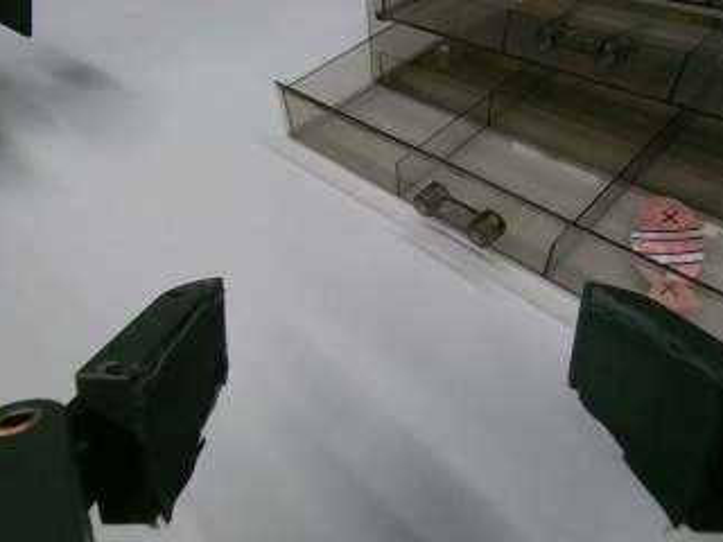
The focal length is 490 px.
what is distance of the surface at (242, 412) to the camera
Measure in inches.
6.1in, roughly.
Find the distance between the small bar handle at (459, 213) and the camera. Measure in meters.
I'd say 0.184m.
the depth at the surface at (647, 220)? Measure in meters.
Roughly 0.187m from the viewpoint.
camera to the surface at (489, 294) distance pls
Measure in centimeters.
Close to 17.7cm.
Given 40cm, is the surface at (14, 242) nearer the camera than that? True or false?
true
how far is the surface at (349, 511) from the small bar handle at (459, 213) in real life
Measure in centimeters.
It's about 10.8cm.
